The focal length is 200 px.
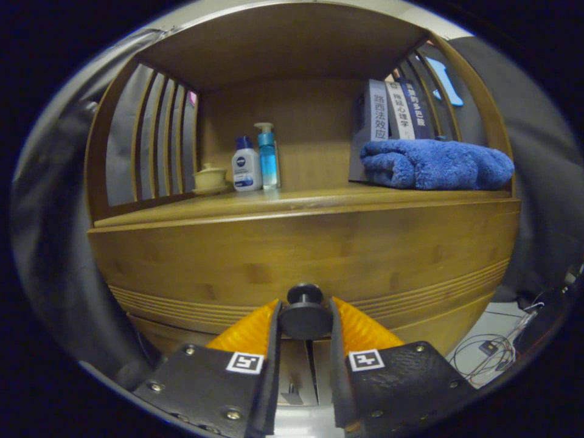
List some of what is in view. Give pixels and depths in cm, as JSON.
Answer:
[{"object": "countertop", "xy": [302, 204], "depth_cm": 13.7}, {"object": "dark round knob", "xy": [305, 313], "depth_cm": 10.8}, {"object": "cup", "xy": [210, 178], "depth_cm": 39.7}, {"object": "blue towel", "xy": [435, 164], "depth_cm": 13.8}]

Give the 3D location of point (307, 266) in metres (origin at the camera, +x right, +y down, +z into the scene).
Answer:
(0.011, 0.040, 0.140)

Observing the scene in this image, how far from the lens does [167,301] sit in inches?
6.11

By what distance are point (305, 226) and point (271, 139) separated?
13.42 inches

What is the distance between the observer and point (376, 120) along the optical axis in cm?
29.8

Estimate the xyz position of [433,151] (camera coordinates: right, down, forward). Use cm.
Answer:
(13.0, -7.5, 14.2)

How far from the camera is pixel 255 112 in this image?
45.2 cm

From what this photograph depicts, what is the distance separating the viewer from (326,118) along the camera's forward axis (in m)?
0.45

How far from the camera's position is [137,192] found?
0.849 feet

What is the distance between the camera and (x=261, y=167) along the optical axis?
41.7cm

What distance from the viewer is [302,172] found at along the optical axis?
1.611 ft

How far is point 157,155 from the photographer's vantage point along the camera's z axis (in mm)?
302

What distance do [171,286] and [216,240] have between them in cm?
7.8

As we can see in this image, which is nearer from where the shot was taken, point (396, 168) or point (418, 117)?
point (396, 168)

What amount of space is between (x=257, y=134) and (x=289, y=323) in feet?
1.61

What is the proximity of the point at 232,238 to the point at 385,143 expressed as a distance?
0.660 feet

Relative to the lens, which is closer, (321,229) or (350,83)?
(321,229)

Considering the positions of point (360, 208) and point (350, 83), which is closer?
point (360, 208)
